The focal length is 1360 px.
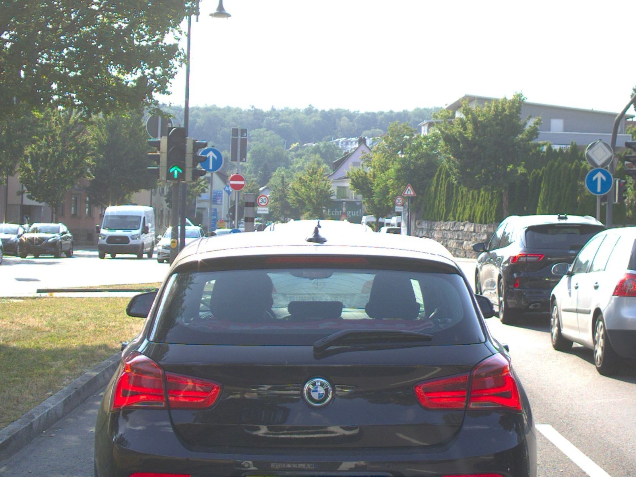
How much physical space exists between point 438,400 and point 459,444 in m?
0.18

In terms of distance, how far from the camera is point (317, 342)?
521cm

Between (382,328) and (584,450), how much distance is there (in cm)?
404

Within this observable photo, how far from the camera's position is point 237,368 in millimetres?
4826

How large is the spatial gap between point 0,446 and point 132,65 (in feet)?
28.7

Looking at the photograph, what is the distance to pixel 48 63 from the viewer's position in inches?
612

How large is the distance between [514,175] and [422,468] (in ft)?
188

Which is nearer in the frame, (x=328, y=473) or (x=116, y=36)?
(x=328, y=473)

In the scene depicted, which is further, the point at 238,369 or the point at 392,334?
the point at 392,334

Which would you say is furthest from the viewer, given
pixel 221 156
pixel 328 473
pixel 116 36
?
pixel 221 156

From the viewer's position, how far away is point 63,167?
7635 centimetres

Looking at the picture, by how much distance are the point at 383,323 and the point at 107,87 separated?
12258 millimetres

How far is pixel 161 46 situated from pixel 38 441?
8.45m

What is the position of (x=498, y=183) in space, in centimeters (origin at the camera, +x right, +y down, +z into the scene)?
(818, -248, 6167)

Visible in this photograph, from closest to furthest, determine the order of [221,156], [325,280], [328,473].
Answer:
[328,473]
[325,280]
[221,156]

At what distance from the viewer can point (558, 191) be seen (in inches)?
2355

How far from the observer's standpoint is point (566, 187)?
58789mm

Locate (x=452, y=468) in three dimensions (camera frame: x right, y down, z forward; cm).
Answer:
(48, 81, 484)

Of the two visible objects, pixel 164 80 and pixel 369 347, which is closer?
pixel 369 347

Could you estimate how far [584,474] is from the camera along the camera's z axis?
828 centimetres

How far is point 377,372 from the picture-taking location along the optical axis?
494cm

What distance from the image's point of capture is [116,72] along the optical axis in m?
16.3

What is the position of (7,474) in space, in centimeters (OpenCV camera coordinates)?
(-181, 137, 795)
